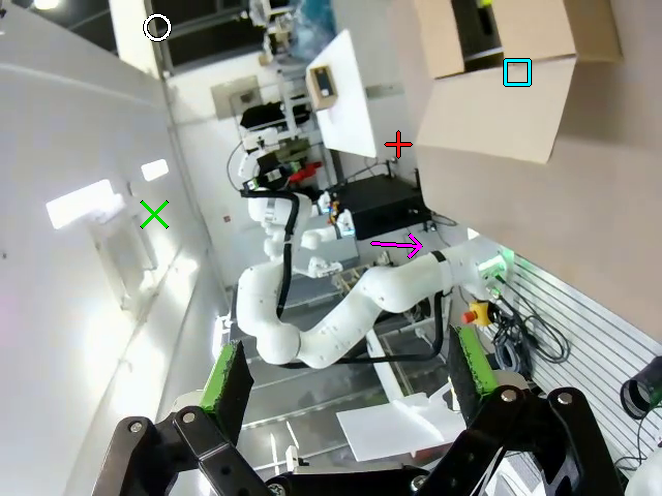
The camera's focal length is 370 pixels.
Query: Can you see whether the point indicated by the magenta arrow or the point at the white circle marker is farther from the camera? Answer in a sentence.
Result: Of the point indicated by the magenta arrow and the point at the white circle marker, the more distant from the viewpoint is the point at the white circle marker.
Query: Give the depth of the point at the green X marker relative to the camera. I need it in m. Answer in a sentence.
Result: The point at the green X marker sits 4.01 metres from the camera.
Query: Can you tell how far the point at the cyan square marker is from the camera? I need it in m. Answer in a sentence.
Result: The depth of the point at the cyan square marker is 0.40 metres.
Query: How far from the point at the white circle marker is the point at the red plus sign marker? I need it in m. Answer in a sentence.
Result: Taking depth into account, the point at the red plus sign marker and the point at the white circle marker are 5.17 metres apart.
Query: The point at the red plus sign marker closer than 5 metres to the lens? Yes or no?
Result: yes
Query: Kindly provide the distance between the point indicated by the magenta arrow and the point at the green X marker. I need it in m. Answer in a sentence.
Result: Measured point to point, the point indicated by the magenta arrow and the point at the green X marker are 2.95 metres apart.
